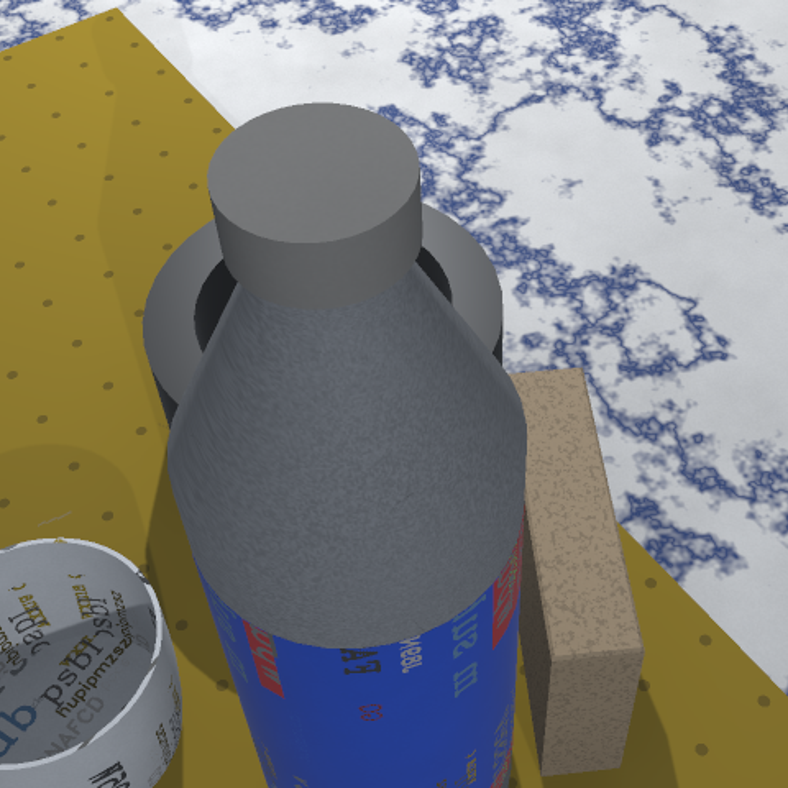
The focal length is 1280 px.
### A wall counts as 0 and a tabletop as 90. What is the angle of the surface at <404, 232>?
0°

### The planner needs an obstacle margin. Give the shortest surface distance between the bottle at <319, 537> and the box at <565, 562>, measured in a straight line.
0.7 cm

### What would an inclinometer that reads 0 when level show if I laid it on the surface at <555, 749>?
90°

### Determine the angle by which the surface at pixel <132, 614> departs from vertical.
5°

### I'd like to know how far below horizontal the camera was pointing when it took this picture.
51°

